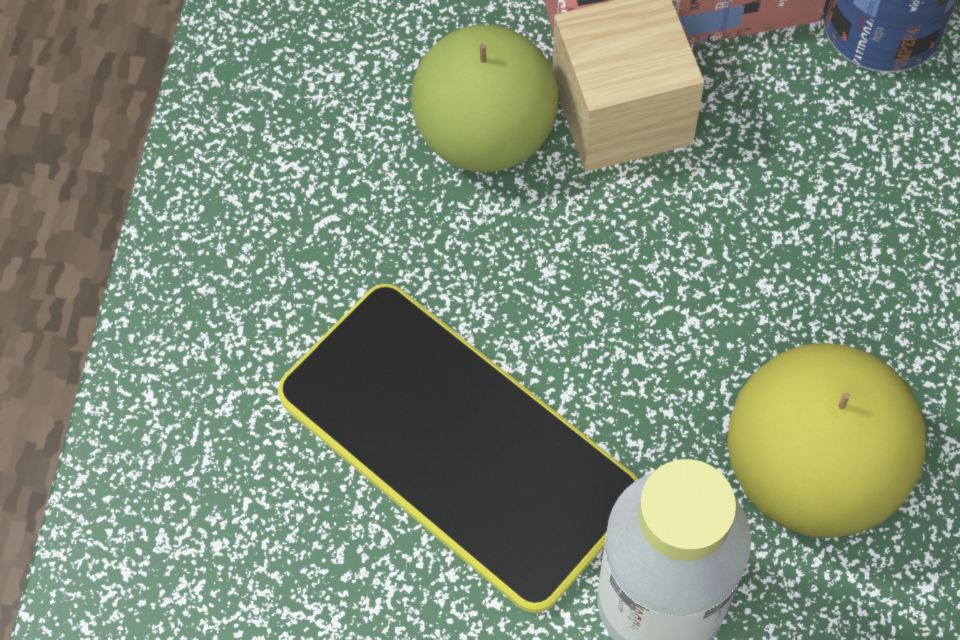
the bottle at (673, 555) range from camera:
52.7cm
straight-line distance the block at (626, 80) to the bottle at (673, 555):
22.3cm
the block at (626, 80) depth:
66.8cm
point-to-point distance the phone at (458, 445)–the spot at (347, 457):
4.4cm
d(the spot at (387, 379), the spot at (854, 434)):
18.6cm
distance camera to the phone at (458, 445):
64.6cm
